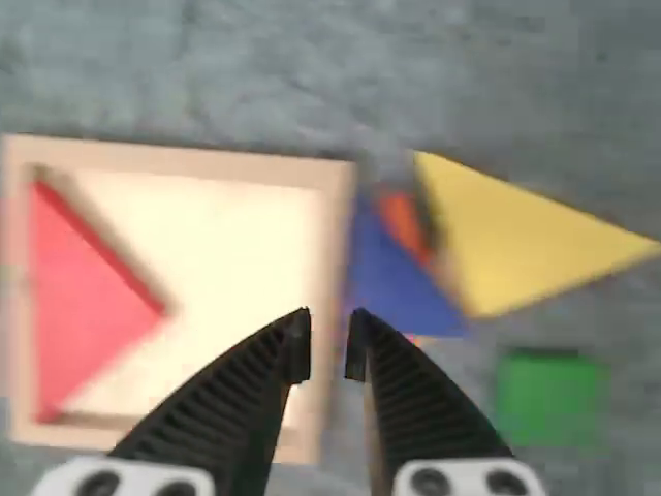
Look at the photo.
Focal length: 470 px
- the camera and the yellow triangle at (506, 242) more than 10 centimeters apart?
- yes
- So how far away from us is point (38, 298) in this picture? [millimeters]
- Looking through the camera, point (38, 298) is about 184 millimeters away.
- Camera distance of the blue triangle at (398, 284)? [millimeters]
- Measured from the camera, the blue triangle at (398, 284) is 181 millimeters away.
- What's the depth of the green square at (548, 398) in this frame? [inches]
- In camera coordinates, the green square at (548, 398) has a depth of 7.4 inches.
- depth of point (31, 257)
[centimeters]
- Along the camera's viewing axis, point (31, 257) is 18.0 centimeters out.
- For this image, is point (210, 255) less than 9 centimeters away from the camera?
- no
